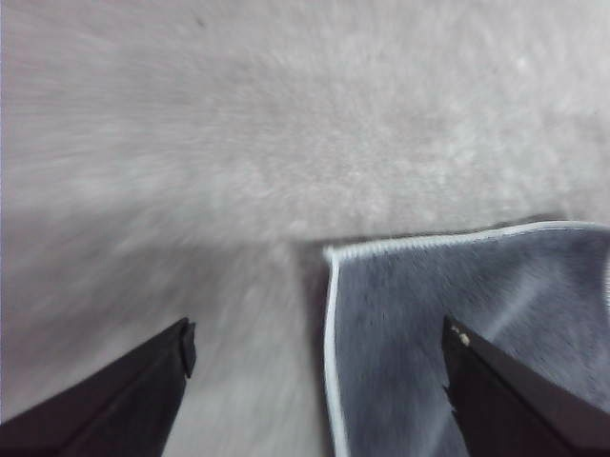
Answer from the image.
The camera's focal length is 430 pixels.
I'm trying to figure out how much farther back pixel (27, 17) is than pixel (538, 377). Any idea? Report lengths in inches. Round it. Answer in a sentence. The camera's distance to pixel (27, 17) is greater than its distance to pixel (538, 377) by 3 inches.
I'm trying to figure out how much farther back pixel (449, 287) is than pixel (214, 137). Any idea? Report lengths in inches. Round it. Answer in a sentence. The camera's distance to pixel (449, 287) is greater than its distance to pixel (214, 137) by 2 inches.
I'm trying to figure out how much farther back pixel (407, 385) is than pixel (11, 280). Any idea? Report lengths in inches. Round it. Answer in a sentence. The camera's distance to pixel (407, 385) is greater than its distance to pixel (11, 280) by 3 inches.
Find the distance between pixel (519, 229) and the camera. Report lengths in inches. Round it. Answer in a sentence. Seen from the camera, pixel (519, 229) lies at a depth of 11 inches.
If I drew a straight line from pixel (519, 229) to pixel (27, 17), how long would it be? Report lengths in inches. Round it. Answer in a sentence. From pixel (519, 229) to pixel (27, 17) it is 11 inches.
